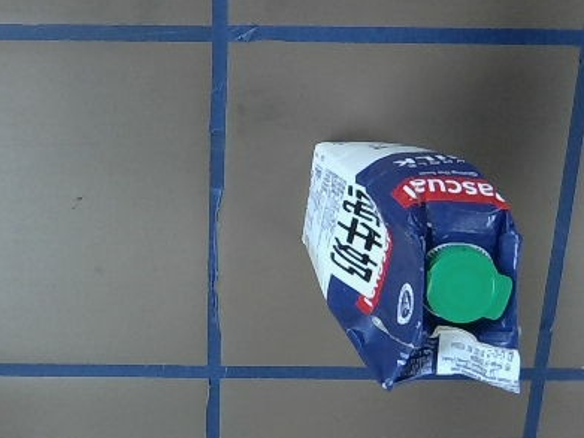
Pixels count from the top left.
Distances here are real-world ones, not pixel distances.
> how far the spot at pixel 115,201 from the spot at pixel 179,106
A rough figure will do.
Approx. 78 mm
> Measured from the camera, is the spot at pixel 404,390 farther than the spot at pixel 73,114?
Yes
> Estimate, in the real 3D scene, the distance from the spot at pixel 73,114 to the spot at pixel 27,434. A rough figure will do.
Approx. 245 mm
